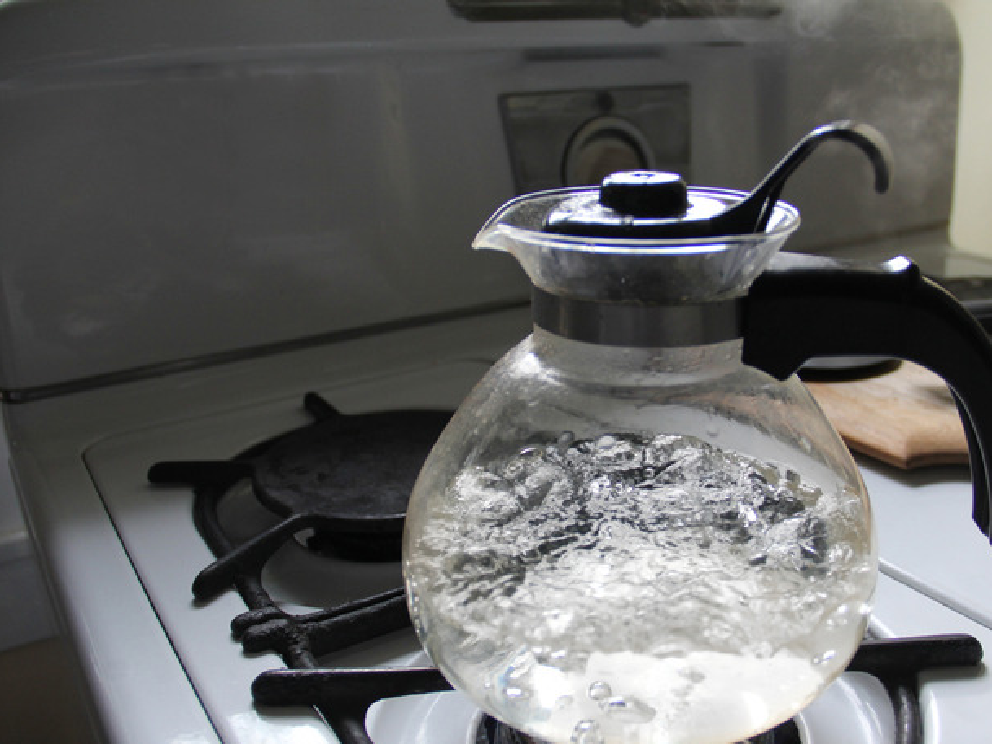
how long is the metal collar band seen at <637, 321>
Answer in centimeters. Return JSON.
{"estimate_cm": 6.4}
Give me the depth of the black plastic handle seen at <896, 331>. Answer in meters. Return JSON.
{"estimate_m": 0.388}
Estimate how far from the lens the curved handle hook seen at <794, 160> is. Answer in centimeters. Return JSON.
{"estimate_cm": 35.8}
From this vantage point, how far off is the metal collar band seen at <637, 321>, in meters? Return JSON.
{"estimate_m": 0.383}
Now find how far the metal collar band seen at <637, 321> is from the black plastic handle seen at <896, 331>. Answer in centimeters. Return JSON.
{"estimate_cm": 8.2}
